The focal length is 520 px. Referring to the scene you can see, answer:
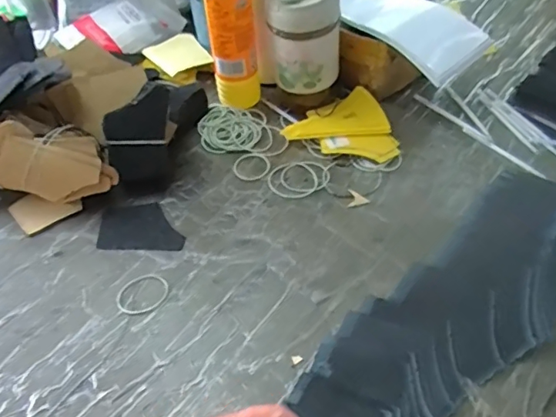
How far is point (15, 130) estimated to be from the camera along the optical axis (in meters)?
0.509

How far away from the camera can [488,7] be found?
76.9 centimetres

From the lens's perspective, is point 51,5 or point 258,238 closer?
point 258,238

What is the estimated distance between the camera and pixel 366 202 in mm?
552

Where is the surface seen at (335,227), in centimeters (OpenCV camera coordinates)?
(5.9, 2.0, 53.5)

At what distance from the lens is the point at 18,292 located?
500 millimetres

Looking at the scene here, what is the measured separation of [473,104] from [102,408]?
532mm

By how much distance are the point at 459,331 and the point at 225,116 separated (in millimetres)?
371

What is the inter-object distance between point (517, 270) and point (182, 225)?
1.067 feet

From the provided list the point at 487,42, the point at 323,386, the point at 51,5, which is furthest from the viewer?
the point at 51,5

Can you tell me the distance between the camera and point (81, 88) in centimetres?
58.3

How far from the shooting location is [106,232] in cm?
54.4

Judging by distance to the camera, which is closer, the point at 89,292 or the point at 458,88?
the point at 89,292

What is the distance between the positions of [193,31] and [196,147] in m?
0.220

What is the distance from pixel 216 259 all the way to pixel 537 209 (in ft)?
0.997

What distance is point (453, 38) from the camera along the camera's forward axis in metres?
0.572

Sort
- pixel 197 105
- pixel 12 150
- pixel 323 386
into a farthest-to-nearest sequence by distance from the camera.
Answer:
1. pixel 197 105
2. pixel 12 150
3. pixel 323 386

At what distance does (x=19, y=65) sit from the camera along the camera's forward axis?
0.548 m

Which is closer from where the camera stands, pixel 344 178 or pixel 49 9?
pixel 344 178

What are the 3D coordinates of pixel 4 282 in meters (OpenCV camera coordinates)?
(-0.271, 0.073, 0.510)

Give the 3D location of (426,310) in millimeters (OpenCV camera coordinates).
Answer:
(132, 91, 458)

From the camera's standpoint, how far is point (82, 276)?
20.13 inches

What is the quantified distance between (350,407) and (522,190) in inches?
10.05
